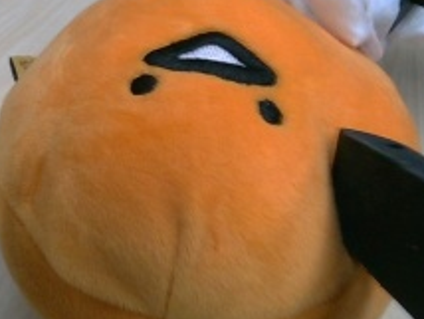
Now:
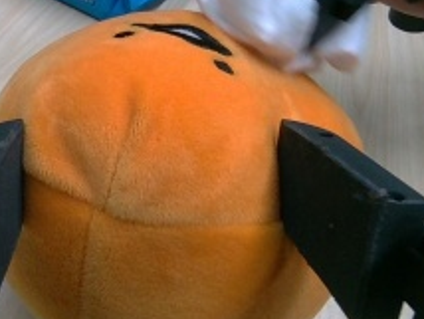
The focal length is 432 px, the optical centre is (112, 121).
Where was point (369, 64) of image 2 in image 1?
hidden
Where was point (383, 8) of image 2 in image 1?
out of view
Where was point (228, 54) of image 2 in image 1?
moved
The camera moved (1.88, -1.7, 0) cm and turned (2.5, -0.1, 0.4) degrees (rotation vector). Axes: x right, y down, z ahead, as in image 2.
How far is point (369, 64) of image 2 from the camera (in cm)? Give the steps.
In image 1: hidden, so can't triangulate
Estimated depth: about 32.5 cm
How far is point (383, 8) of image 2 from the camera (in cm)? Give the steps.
In image 1: out of view, so can't triangulate
Estimated depth: about 40.2 cm
